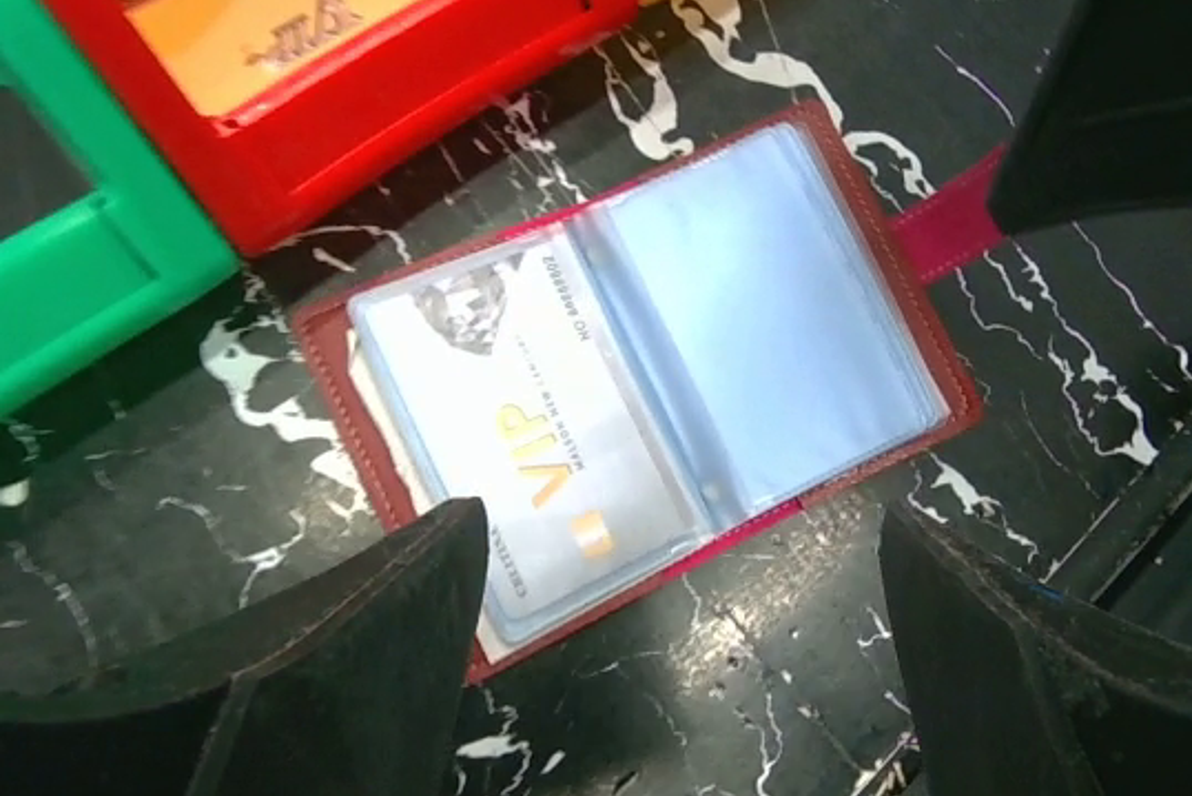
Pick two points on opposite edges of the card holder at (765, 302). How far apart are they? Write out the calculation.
True size ~ 16.2 cm
Edge pixels: (374, 504), (890, 241)
Apparent size = sqrt((890 - 374)**2 + (504 - 241)**2) = 579 px
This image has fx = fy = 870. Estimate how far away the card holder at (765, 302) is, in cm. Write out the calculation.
Distance = focal length * true size / apparent size = 870 * 16.2 / 579 = 24.3 cm
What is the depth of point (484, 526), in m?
0.15
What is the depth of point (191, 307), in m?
0.22
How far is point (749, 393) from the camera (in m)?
0.24
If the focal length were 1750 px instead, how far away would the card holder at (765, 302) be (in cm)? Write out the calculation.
Distance = focal length * true size / apparent size = 1750 * 16.2 / 579 = 49.0 cm
